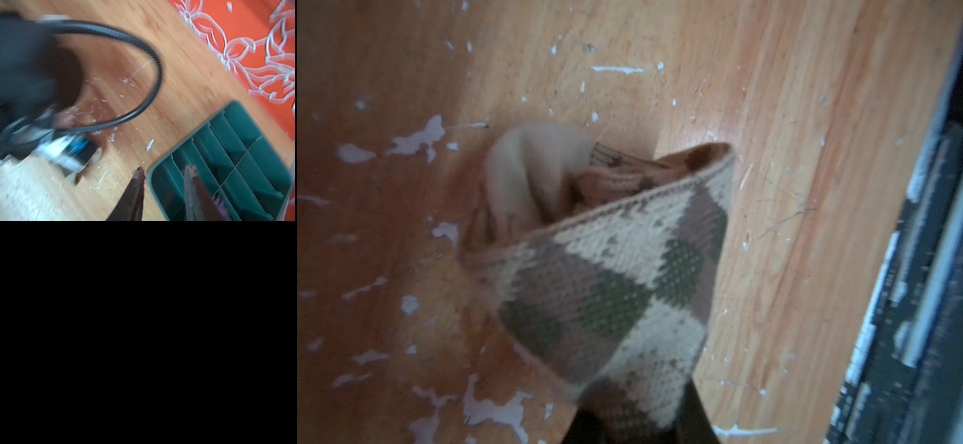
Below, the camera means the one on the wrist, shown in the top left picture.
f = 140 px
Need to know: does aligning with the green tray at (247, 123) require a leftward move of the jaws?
No.
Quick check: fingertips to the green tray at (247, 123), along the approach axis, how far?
23.9 cm.
